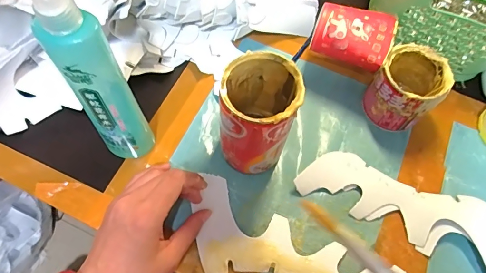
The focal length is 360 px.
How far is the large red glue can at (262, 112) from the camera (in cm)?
33.0
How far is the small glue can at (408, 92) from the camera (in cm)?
38.3
